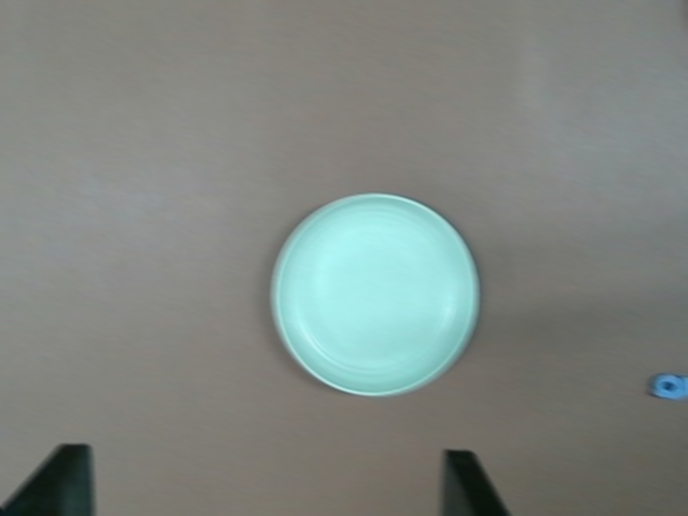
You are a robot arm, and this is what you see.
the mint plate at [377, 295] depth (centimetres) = 60.7
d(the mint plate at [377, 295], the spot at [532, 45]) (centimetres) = 29.7
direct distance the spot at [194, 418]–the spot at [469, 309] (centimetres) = 30.2
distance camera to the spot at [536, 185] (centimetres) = 61.7
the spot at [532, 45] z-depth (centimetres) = 61.1
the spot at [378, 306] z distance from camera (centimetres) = 60.7
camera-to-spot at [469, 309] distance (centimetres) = 59.4
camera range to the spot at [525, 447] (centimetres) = 62.9
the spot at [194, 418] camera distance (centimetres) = 61.0
